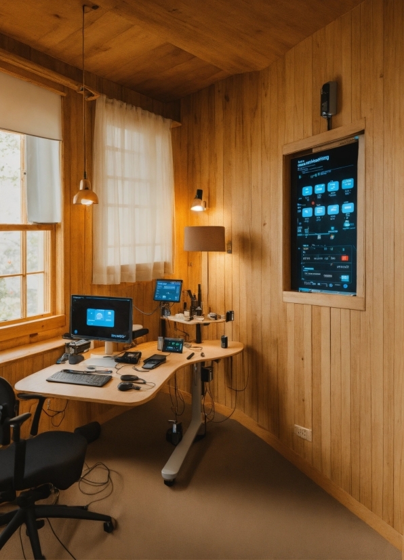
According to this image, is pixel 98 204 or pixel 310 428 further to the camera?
pixel 98 204

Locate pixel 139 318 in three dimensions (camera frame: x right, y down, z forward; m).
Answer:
(-0.61, 0.38, 3.78)

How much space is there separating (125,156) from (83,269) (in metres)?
1.10

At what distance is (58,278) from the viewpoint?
10.4ft

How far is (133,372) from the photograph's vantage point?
262 cm

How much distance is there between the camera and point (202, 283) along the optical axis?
3799 mm

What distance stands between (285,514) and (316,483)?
0.42 meters

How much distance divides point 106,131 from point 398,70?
2256 mm

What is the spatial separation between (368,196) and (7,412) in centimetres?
229

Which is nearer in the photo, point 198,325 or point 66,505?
point 66,505

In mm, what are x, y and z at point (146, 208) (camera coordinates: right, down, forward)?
(-526, -681, 3680)

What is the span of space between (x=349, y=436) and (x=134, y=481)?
1458 mm

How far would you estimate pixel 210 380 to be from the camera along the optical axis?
3.32m

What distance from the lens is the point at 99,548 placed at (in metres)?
2.05

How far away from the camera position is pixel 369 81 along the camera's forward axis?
226cm

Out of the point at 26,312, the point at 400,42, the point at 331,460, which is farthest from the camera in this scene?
the point at 26,312

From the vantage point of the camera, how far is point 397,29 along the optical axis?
2.10m

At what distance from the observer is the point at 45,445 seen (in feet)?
6.93

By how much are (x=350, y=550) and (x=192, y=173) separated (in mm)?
3213

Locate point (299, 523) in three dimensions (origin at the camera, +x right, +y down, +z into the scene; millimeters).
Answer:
(574, 1424, 2264)

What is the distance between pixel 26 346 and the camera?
117 inches

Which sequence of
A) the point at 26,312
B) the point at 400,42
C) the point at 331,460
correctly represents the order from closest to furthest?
the point at 400,42, the point at 331,460, the point at 26,312
